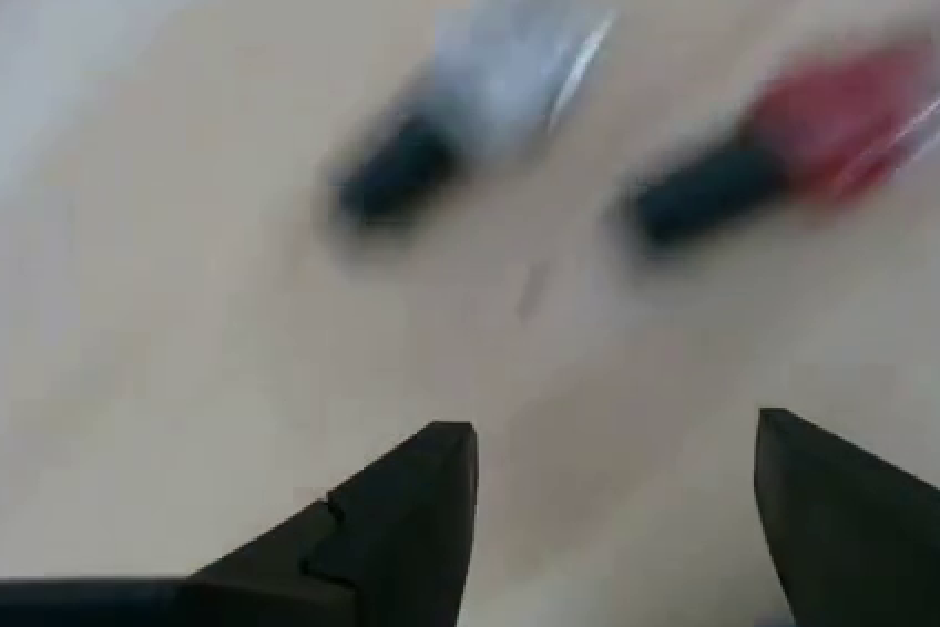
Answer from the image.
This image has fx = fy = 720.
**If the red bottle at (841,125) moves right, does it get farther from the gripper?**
Yes

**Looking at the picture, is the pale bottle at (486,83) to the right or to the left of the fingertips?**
Left

